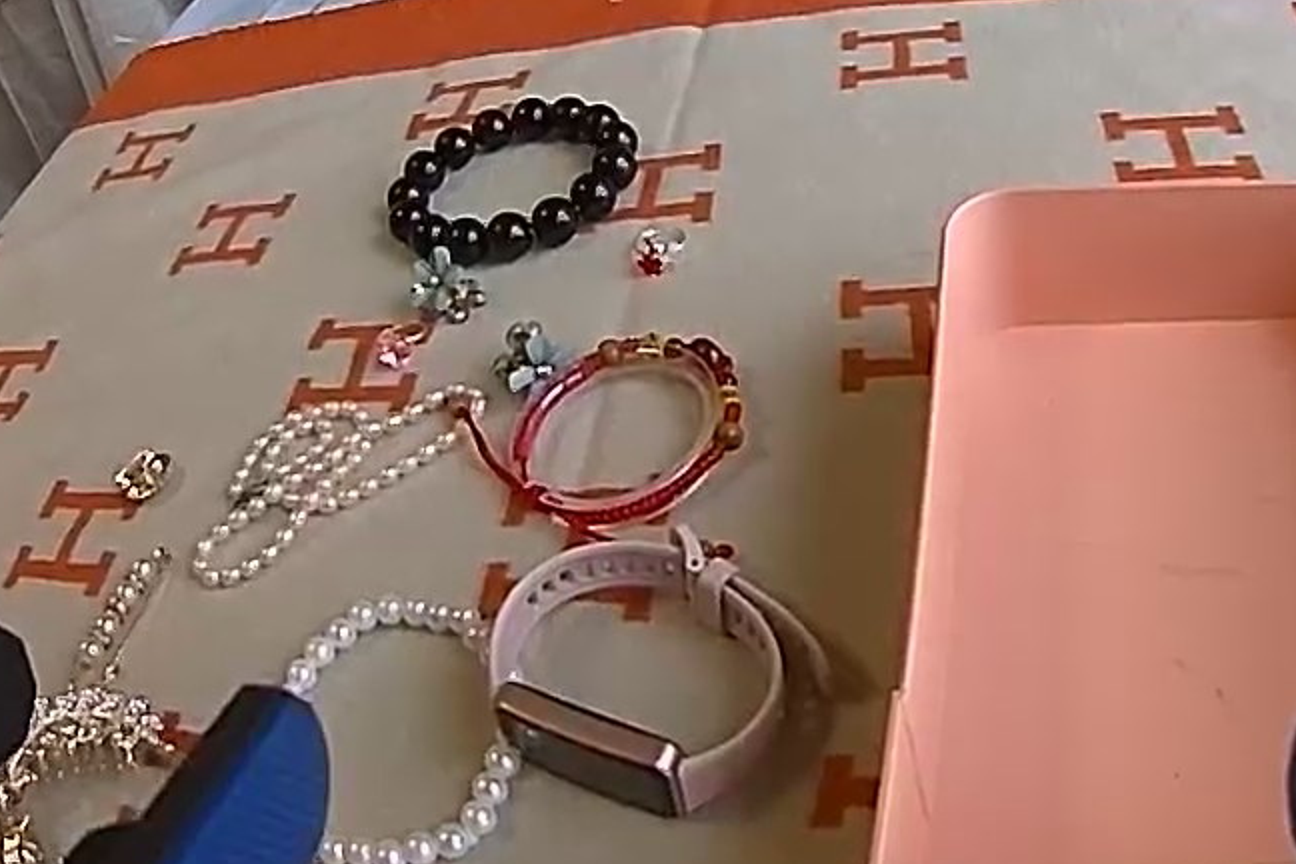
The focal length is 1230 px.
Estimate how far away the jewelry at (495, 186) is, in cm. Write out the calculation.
Actual size ≈ 9.2 cm
Edge pixels: (387, 225), (636, 137)
Size in pixels = √((636 − 387)² + (225 − 137)²) = 264 px
Distance from the camera = focal length × actual size ÷ size in pixels = 1230 × 9.2 ÷ 264 = 42.9 cm
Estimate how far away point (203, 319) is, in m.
0.40
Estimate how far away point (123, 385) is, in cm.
38.0
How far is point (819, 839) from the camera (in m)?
0.23
